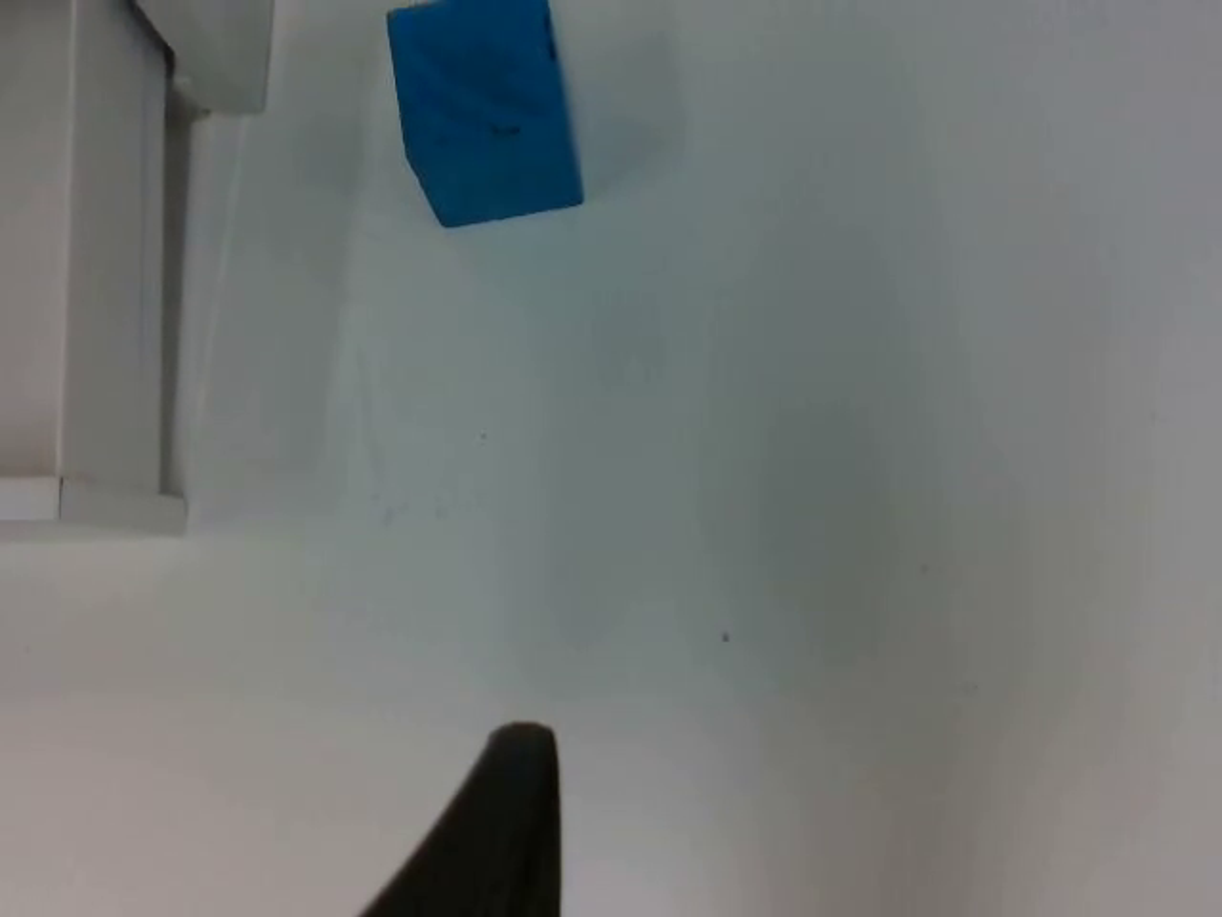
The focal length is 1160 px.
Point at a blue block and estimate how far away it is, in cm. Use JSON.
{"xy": [485, 106], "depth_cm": 34.8}
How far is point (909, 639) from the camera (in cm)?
35.1
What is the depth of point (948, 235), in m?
0.38
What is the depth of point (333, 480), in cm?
37.6
